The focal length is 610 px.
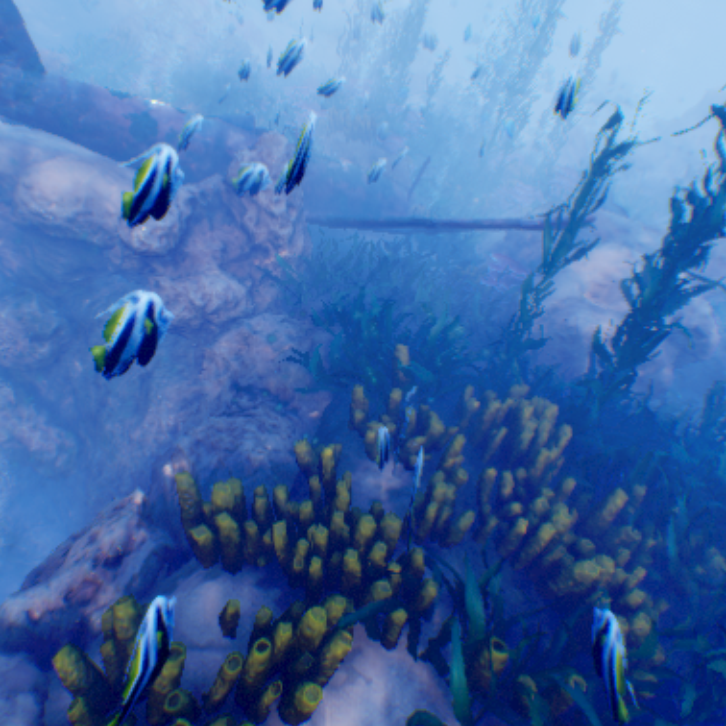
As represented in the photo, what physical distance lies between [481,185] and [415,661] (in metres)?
18.4

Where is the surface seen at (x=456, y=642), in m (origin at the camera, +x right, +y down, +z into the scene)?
(0.58, 1.80, 4.22)

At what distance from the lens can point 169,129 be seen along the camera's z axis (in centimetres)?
1086

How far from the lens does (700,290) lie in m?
8.20

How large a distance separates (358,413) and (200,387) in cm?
389

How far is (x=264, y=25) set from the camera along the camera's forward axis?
117 ft

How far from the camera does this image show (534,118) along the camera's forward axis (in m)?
47.8

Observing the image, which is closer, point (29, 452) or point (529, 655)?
point (529, 655)

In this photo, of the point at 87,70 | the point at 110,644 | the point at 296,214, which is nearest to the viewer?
the point at 110,644

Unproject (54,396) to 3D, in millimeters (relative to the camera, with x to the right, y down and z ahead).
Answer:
(-6262, 650, 11990)

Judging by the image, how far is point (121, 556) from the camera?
553 centimetres

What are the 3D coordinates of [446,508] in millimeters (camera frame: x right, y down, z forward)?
(707, 1254, 5610)

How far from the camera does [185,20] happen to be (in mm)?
24117

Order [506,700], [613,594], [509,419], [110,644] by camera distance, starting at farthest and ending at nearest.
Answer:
[509,419] → [613,594] → [506,700] → [110,644]

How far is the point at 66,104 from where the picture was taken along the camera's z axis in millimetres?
9655

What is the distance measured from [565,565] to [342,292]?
6.23 m

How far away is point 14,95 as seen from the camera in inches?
360

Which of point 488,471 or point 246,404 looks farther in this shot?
point 246,404

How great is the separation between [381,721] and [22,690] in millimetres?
2488

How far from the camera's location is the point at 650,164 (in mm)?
31729

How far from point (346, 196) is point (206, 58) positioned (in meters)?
12.6

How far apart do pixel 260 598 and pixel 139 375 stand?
6.30 meters

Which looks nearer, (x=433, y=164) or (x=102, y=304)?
(x=102, y=304)
